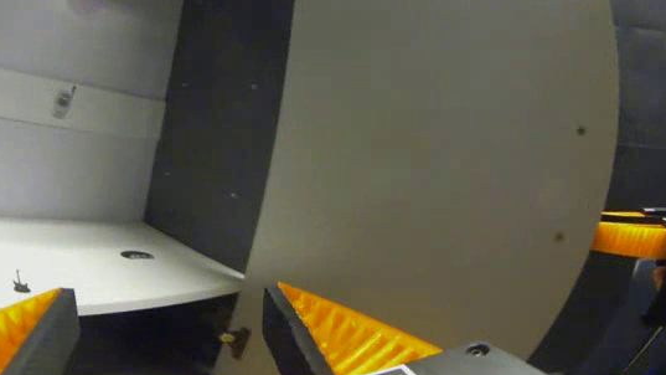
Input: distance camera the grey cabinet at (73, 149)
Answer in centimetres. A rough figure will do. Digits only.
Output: 47
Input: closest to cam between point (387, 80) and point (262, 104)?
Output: point (387, 80)
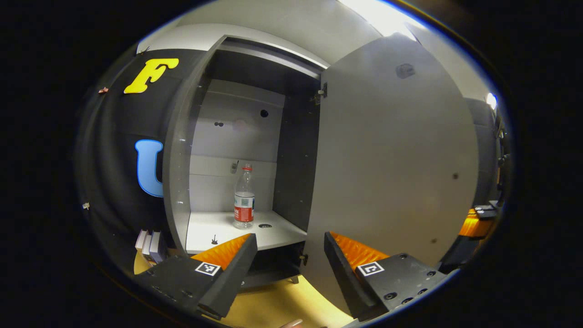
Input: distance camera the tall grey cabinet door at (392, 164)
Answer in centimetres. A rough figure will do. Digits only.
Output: 21
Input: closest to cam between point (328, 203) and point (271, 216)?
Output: point (328, 203)
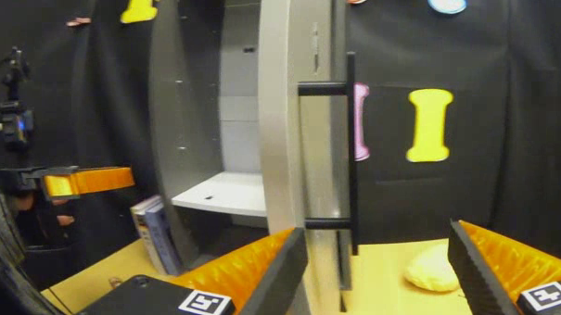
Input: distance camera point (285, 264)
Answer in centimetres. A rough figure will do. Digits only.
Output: 13
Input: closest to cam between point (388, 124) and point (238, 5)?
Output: point (238, 5)
